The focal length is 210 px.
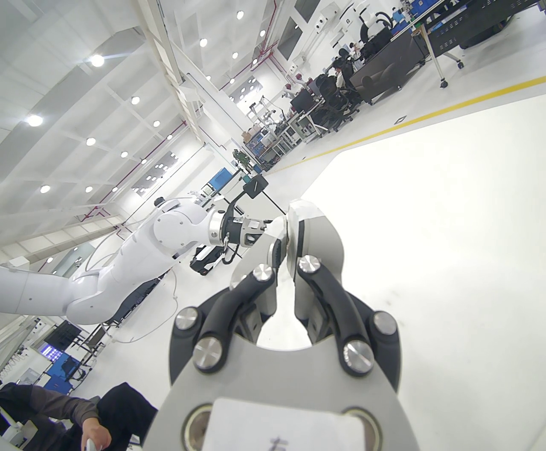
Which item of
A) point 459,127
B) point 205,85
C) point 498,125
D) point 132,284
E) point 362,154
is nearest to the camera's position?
point 498,125

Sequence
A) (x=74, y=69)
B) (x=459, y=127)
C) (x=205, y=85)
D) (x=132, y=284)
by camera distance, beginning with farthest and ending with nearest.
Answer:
(x=205, y=85) → (x=74, y=69) → (x=132, y=284) → (x=459, y=127)

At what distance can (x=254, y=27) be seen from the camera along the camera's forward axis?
4.936 meters

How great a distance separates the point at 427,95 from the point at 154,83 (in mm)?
4830

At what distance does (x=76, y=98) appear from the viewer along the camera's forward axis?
2.918m

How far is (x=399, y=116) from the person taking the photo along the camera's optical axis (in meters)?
2.402

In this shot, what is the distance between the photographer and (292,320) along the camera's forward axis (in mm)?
321

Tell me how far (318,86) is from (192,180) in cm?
407.2

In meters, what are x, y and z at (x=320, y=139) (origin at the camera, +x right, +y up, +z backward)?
(0.968, 1.690, -4.608)

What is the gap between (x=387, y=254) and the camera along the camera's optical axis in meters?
0.273

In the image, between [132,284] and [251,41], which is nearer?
[132,284]

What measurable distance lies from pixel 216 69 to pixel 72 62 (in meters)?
3.657

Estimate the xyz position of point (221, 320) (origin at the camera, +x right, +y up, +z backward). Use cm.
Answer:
(-1.8, -3.4, -6.5)

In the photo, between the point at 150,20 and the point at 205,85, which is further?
the point at 205,85

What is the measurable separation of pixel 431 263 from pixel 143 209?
674.5 centimetres

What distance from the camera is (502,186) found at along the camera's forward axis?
8.48 inches

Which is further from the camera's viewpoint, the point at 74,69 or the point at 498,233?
the point at 74,69

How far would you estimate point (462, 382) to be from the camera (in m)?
0.137

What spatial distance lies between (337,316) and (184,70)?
5.385m

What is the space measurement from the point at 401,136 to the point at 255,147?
213.52 inches

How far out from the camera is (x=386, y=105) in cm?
300.6

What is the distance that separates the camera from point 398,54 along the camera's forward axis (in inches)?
111.55

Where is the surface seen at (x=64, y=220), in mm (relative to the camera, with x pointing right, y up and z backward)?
(-5334, -167, -4671)
